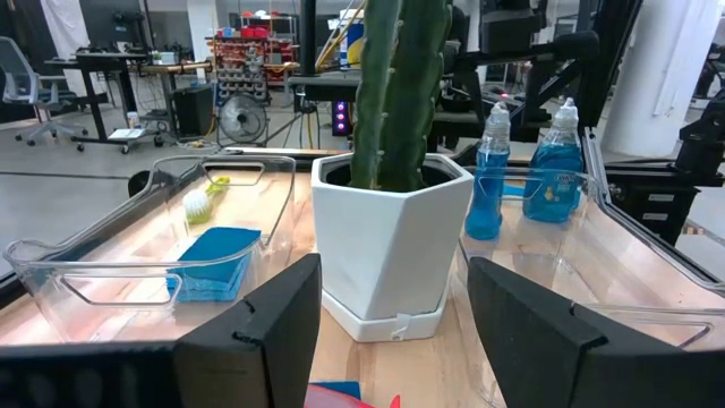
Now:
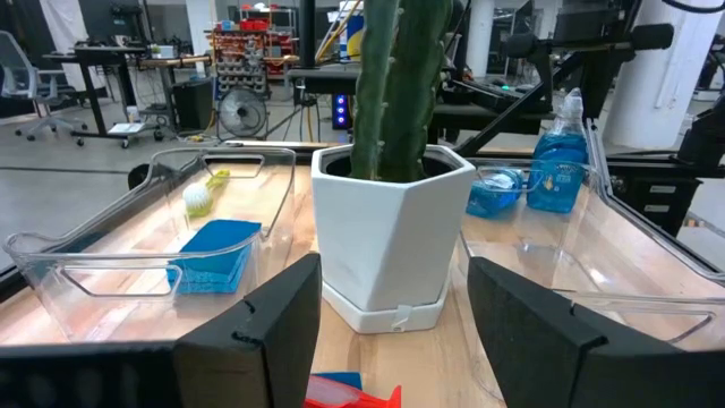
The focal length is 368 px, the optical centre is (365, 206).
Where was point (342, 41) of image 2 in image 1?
[342, 49]
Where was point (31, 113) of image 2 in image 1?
[31, 119]
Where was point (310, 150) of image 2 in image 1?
[310, 157]
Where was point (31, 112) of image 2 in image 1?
[31, 117]
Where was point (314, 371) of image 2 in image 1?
[313, 378]
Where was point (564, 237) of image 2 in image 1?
[563, 246]
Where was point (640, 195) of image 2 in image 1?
[639, 203]
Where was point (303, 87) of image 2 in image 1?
[303, 95]
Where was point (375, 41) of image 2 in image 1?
[375, 52]
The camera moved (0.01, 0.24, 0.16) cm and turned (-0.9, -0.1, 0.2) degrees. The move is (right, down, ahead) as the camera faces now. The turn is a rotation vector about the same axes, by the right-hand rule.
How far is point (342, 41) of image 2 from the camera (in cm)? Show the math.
Same point in image 1: (342, 49)
Lens distortion: small
Without the rotation = (342, 49) rotated by (0.9, 0.1, -0.2) degrees = (342, 42)
Parallax in y = 42 − 41 = 1 px, too small to triangulate
Estimated depth ≈ 116.7 cm
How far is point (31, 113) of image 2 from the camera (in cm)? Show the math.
Same point in image 1: (31, 119)
Lens distortion: small
Without the rotation = (31, 119) rotated by (0.9, 0.1, -0.2) degrees = (31, 114)
Parallax in y = 114 − 113 = 1 px, too small to triangulate
Estimated depth ≈ 353.6 cm
